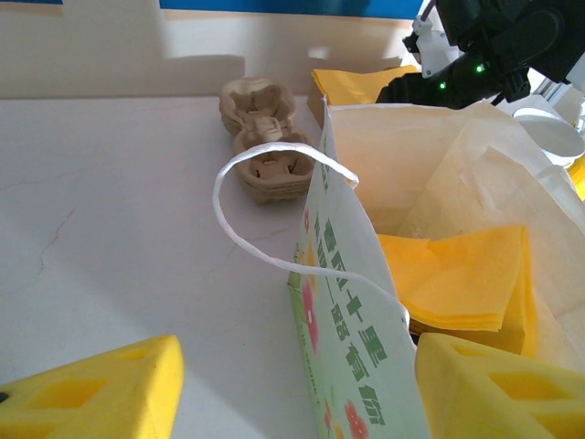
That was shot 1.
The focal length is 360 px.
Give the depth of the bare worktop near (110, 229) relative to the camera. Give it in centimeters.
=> Judging by eye, the bare worktop near (110, 229) is 43.7 centimeters from the camera.
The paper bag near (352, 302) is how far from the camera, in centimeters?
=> The paper bag near (352, 302) is at a depth of 19.6 centimeters.
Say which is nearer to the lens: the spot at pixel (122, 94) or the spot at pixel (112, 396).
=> In the depth comparison of the spot at pixel (122, 94) and the spot at pixel (112, 396), the closer one is the spot at pixel (112, 396).
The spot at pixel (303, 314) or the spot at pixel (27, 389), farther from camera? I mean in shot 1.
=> Out of the spot at pixel (303, 314) and the spot at pixel (27, 389), the one further from the camera is the spot at pixel (303, 314).
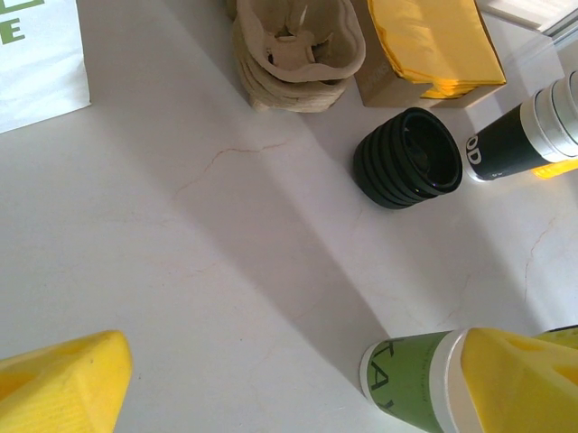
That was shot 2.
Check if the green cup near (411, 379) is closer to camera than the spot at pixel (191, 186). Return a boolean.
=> True
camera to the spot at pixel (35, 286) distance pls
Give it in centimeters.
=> Judging by eye, the spot at pixel (35, 286) is 24.2 centimeters from the camera.
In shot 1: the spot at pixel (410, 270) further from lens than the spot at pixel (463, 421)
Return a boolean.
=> True
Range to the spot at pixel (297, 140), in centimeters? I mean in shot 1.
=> Relative to the camera, the spot at pixel (297, 140) sits at a depth of 48.6 centimeters.
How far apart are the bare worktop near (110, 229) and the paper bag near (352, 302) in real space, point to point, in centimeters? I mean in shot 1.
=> The distance of the bare worktop near (110, 229) from the paper bag near (352, 302) is about 35.2 centimeters.
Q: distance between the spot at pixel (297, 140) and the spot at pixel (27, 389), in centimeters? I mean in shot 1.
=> The actual distance between the spot at pixel (297, 140) and the spot at pixel (27, 389) is close to 44.6 centimeters.
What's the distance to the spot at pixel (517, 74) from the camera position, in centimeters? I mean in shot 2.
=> From where the picture was taken, the spot at pixel (517, 74) is about 61.1 centimeters away.
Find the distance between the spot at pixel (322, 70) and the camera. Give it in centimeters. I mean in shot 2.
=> Along the camera's viewing axis, the spot at pixel (322, 70) is 29.3 centimeters out.
